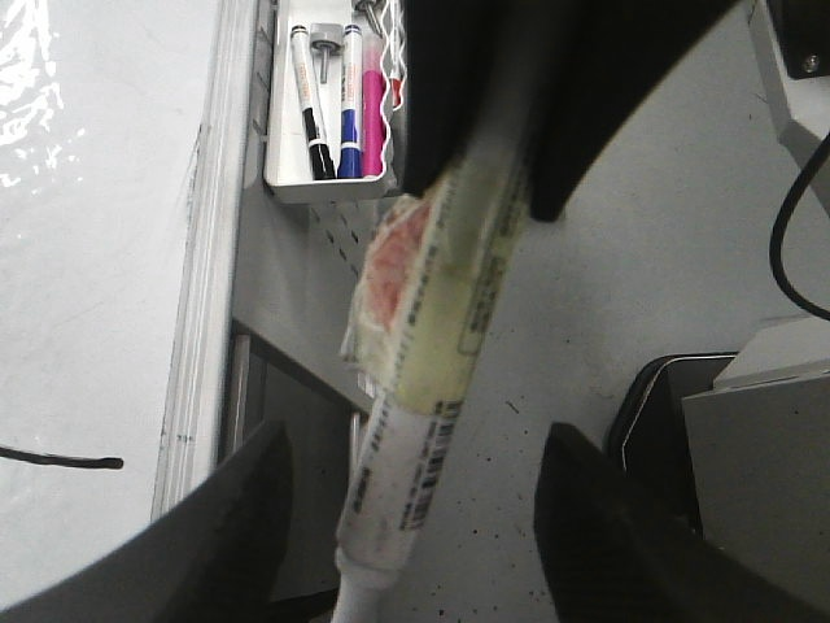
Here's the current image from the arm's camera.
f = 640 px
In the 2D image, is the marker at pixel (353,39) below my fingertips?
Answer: no
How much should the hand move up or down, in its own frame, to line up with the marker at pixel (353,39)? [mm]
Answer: up 76 millimeters
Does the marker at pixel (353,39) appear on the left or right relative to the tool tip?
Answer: left
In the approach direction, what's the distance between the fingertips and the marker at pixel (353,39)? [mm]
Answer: 423 millimeters
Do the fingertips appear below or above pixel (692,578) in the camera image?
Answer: above
